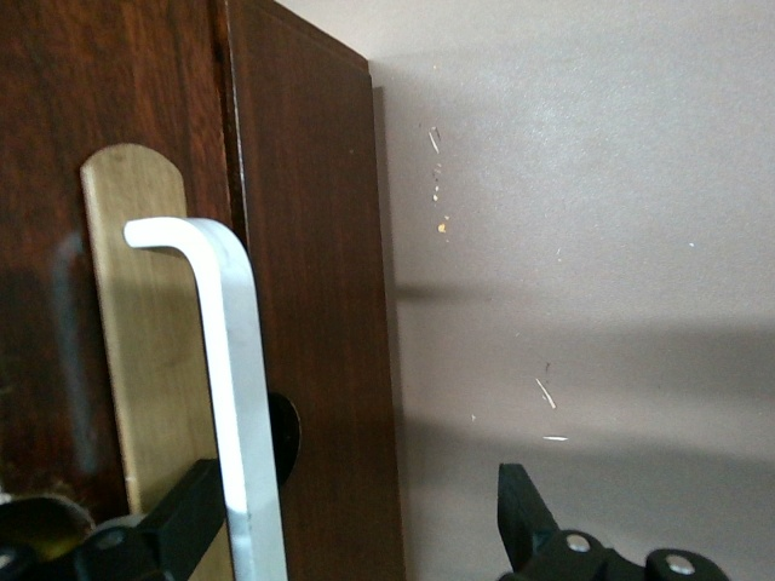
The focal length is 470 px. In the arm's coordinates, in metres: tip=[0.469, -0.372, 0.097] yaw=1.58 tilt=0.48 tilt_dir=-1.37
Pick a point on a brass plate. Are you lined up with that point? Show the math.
Brass plate: at (133, 316)
Going straight down, the gripper lands at: (361, 473)
Offset right in the image ≈ -0.038 m
Offset up in the image ≈ 0.064 m
Image right, in the arm's axes = (cos(yaw), sin(yaw)) = (cos(1.58), sin(1.58)) = (-0.009, 1.000)
Image up, in the arm's axes = (-sin(yaw), cos(yaw)) = (-1.000, -0.009)
Move = offset right * image right + offset up * image up = -0.038 * (-0.009, 1.000) + 0.064 * (-1.000, -0.009) = (-0.064, -0.039) m
Target = tip + move = (0.469, -0.372) + (-0.064, -0.039) = (0.405, -0.411) m
Length of the move = sqrt((-0.064)^2 + (-0.039)^2) = 0.075 m
Lined up (within 0.02 m)? 0.075 >= 0.02, so no
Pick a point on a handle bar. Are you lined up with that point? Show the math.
Handle bar: at (236, 400)
Going straight down, the gripper lands at: (361, 473)
Offset right in the image ≈ -0.008 m
Offset up in the image ≈ 0.044 m
Image right, in the arm's axes = (cos(yaw), sin(yaw)) = (cos(1.58), sin(1.58)) = (-0.009, 1.000)
Image up, in the arm's axes = (-sin(yaw), cos(yaw)) = (-1.000, -0.009)
Move = offset right * image right + offset up * image up = -0.008 * (-0.009, 1.000) + 0.044 * (-1.000, -0.009) = (-0.044, -0.008) m
Target = tip + move = (0.469, -0.372) + (-0.044, -0.008) = (0.425, -0.380) m
Length of the move = sqrt((-0.044)^2 + (-0.008)^2) = 0.045 m
Lined up (within 0.02 m)? 0.045 >= 0.02, so no
